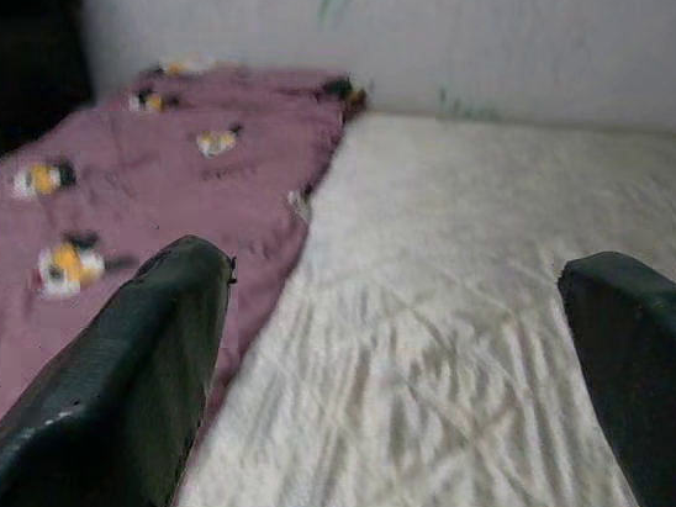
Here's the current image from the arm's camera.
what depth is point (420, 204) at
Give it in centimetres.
Depth: 89.1 cm.
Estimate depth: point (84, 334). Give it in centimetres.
Maybe 6.5 cm.
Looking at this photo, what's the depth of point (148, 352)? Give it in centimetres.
About 6.4 cm.
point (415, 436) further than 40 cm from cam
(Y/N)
Y
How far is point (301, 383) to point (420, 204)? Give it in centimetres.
My estimate is 45.4 cm.
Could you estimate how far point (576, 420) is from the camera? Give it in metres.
0.508 m.
